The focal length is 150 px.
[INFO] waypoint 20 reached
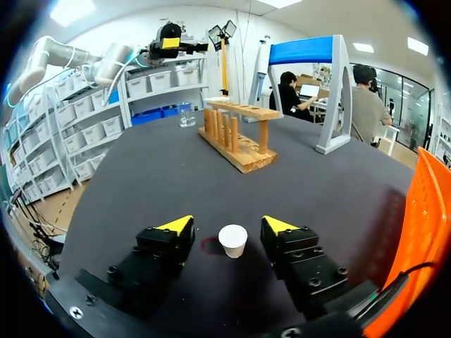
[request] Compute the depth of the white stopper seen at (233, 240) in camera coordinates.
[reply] ~97 millimeters
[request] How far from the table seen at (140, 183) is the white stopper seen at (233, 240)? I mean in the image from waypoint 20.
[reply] ~185 millimeters
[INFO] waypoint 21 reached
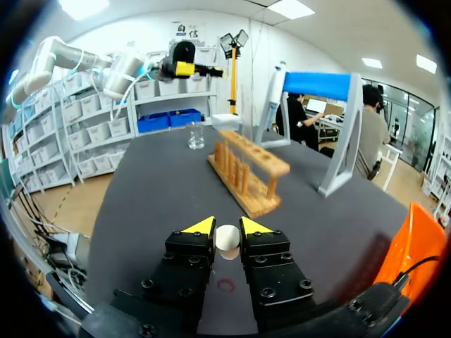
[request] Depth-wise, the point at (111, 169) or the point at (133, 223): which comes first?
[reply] the point at (133, 223)
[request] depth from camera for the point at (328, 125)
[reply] ~1489 millimeters
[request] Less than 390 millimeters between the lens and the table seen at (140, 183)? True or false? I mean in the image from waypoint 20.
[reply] true
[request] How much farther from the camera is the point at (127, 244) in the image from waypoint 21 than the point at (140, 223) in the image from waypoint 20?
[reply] 30 millimeters
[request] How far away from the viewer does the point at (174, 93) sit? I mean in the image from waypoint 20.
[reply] ~2099 millimeters
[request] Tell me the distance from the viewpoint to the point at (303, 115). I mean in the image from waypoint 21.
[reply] ~1591 millimeters
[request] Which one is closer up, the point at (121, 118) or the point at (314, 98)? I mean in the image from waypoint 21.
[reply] the point at (121, 118)
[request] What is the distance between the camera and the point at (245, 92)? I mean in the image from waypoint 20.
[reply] ~2610 millimeters
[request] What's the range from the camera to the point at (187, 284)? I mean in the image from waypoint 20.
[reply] ~87 millimeters
